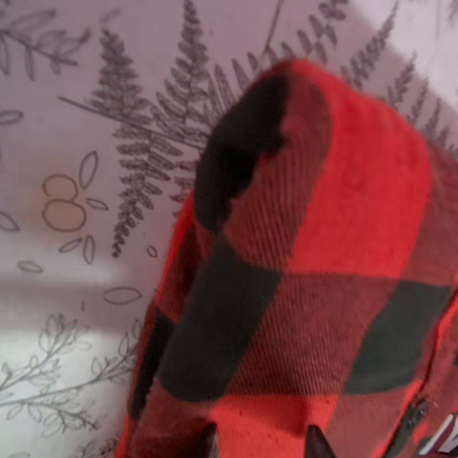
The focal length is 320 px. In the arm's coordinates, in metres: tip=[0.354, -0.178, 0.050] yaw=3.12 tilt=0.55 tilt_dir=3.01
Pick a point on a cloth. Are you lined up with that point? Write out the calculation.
Cloth: at (392, 291)
Where the gripper would land: (262, 442)
Error right in the picture ≈ 0.040 m
Error up in the picture ≈ 0.038 m
Picture right, in the arm's axes = (cos(yaw), sin(yaw)) = (cos(3.12), sin(3.12)) = (-1.000, 0.022)
Picture up, in the arm's axes = (-sin(yaw), cos(yaw)) = (-0.022, -1.000)
Move = error right × picture right + error up × picture up = 0.040 × (-1.000, 0.022) + 0.038 × (-0.022, -1.000) = (-0.041, -0.037) m
Target = tip + move = (0.354, -0.178) + (-0.041, -0.037) = (0.313, -0.215) m
Length of the move = √((-0.041)² + (-0.037)²) = 0.055 m
Lined up (within 0.02 m)? 0.055 ≥ 0.02, so no
